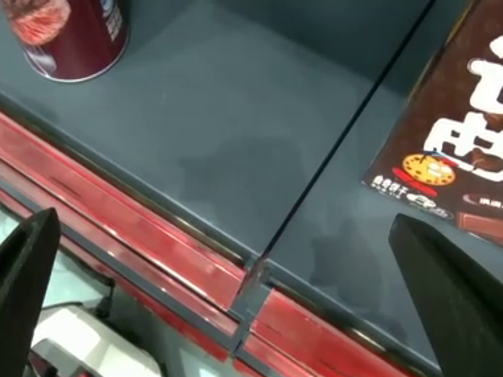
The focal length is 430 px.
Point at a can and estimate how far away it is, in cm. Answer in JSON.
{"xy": [71, 32], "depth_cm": 22.7}
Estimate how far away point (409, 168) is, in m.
0.209
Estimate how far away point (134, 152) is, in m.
0.248
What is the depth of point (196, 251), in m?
0.238
